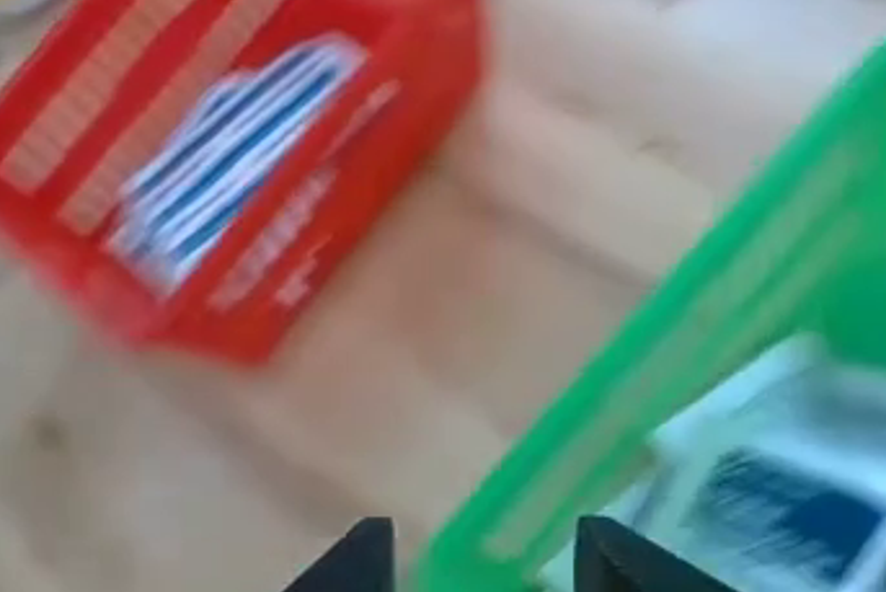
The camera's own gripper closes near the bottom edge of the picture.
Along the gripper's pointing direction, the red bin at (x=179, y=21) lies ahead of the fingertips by 21.5cm.
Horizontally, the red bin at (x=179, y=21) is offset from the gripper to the left.
